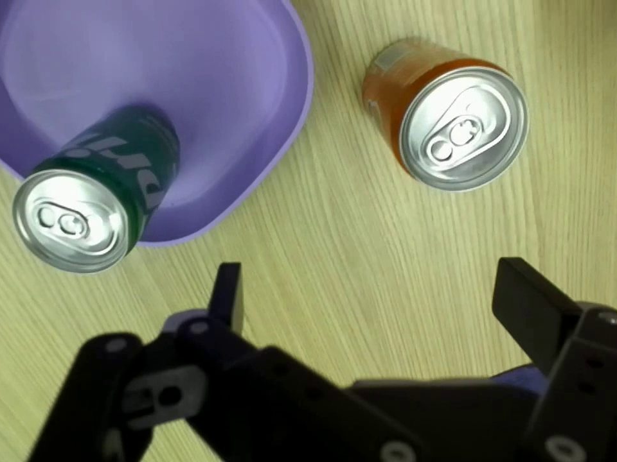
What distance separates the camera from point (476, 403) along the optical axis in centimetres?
9.4

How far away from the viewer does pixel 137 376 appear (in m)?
0.102

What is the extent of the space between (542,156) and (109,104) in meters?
0.277

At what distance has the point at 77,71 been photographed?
0.278m

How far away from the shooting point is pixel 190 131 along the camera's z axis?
29.8 centimetres

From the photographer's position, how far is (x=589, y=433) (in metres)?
0.077

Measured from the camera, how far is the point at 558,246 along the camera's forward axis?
343 mm

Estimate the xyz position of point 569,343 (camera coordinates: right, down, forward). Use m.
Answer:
(0.056, 0.024, 0.105)

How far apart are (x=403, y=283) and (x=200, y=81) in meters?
0.202

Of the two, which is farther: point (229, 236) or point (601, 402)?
point (229, 236)

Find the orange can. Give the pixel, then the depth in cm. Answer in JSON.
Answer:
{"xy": [447, 119], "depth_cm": 20.1}

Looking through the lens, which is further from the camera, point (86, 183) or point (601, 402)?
point (86, 183)

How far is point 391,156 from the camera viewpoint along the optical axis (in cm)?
31.1

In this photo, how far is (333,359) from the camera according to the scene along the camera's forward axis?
38.5 cm

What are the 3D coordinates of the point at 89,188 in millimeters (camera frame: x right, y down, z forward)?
(-94, -18, 197)

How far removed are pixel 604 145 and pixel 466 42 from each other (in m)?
0.116

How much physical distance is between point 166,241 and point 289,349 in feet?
0.470

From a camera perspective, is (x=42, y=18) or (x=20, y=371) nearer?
(x=42, y=18)
